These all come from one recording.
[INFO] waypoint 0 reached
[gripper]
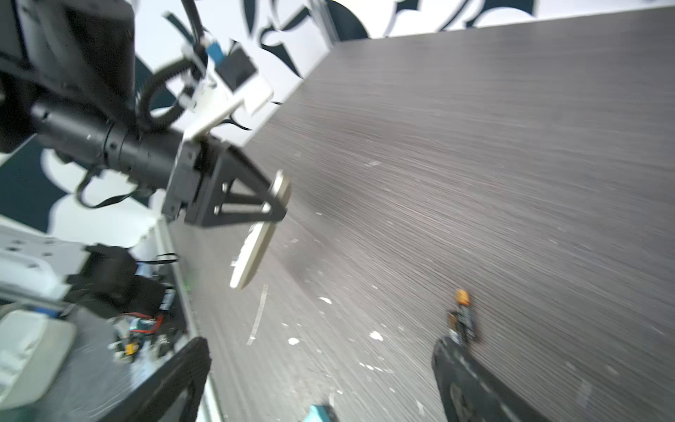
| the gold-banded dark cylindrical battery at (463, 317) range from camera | 8.5in. |
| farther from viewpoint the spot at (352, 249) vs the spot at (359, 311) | The spot at (352, 249). |
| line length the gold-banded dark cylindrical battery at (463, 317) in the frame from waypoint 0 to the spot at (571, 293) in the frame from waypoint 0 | 3.4in. |
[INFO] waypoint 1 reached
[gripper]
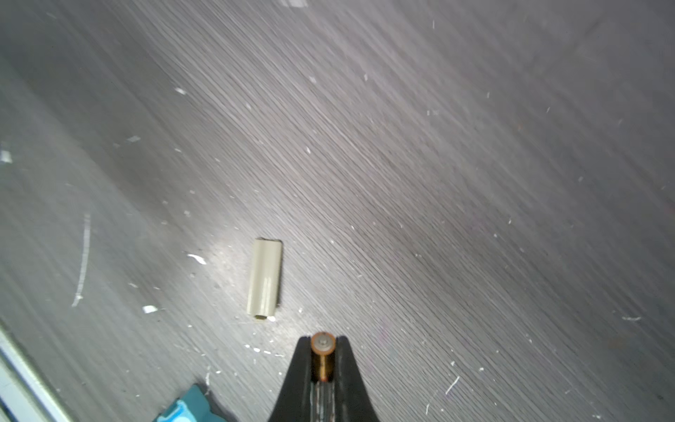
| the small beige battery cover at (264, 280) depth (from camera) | 7.5in. |
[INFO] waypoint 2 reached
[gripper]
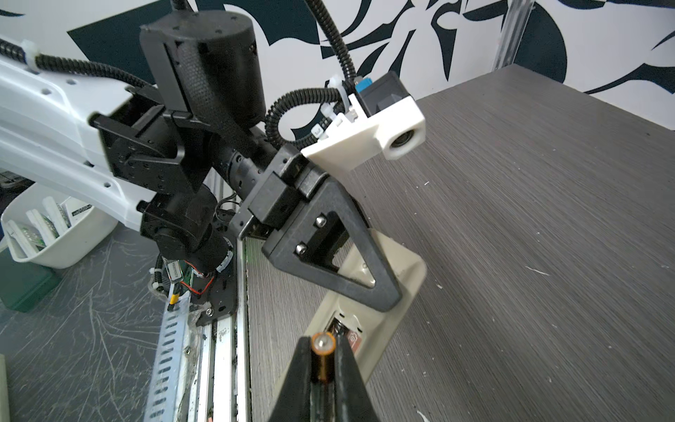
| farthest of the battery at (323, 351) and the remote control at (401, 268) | The remote control. |
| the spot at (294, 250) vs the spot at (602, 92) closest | The spot at (294, 250). |
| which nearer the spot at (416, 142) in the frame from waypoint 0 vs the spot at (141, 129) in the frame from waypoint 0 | The spot at (141, 129) in the frame from waypoint 0. |
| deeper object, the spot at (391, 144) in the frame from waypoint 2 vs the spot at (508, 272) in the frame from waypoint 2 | The spot at (508, 272) in the frame from waypoint 2. |
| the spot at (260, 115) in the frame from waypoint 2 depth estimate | 7.4in. |
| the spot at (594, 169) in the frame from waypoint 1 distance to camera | 6.9in. |
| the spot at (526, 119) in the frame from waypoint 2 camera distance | 18.0in. |
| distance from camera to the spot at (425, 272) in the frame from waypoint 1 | 7.3in. |
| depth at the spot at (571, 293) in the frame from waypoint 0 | 7.7in. |
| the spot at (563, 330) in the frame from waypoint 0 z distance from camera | 7.4in. |
